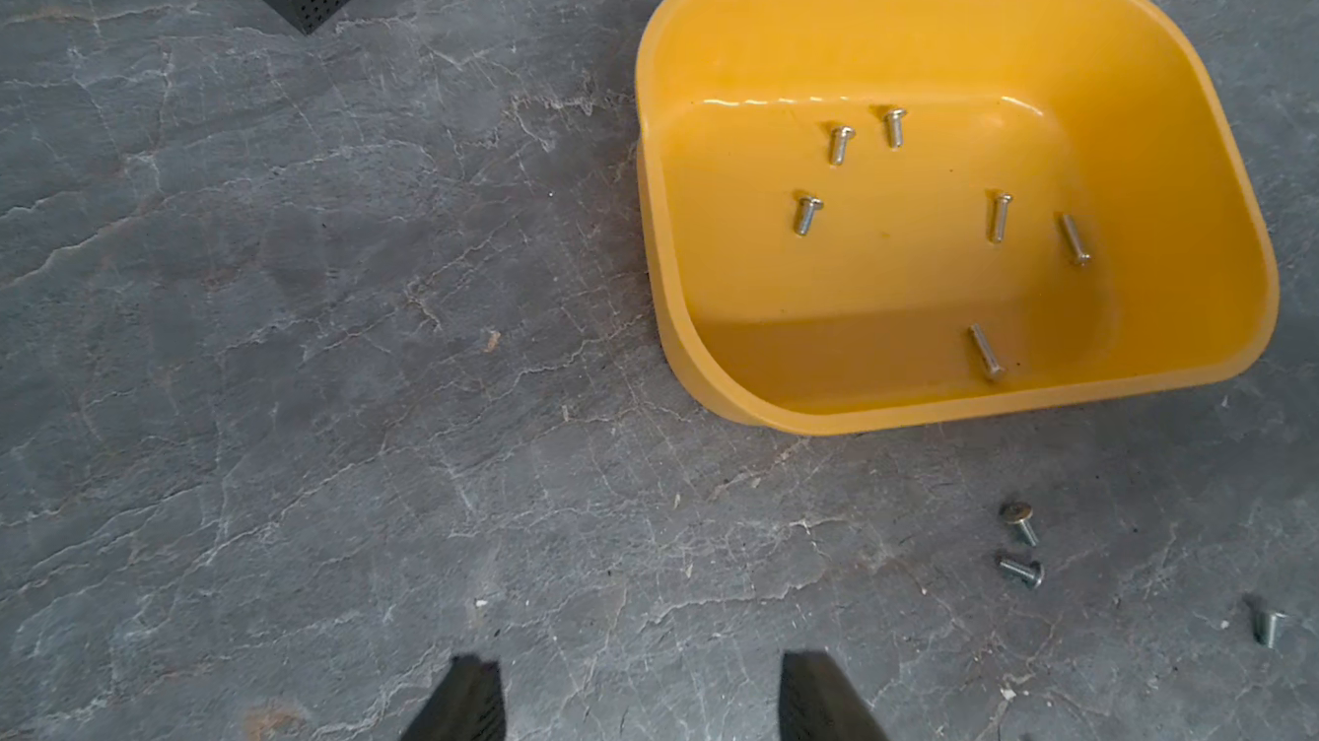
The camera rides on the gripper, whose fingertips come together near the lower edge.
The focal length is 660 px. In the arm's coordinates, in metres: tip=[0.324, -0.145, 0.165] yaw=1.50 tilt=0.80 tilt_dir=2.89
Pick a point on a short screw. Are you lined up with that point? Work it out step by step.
Short screw: pixel (1012, 510)
Going straight down, the gripper lands at: (553, 610)
Gap right in the picture ≈ 0.189 m
Gap up in the picture ≈ 0.032 m
Picture right, in the arm's axes = (cos(yaw), sin(yaw)) = (cos(1.50), sin(1.50)) = (0.071, 0.997)
Picture up, in the arm's axes = (-sin(yaw), cos(yaw)) = (-0.997, 0.071)
Move = gap right × picture right + gap up × picture up = 0.189 × (0.071, 0.997) + 0.032 × (-0.997, 0.071) = (-0.018, 0.191) m
Target = tip + move = (0.324, -0.145) + (-0.018, 0.191) = (0.306, 0.046) m
Length of the move = √((-0.018)² + 0.191²) = 0.192 m
Lined up (within 0.02 m)? 0.192 ≥ 0.02, so no
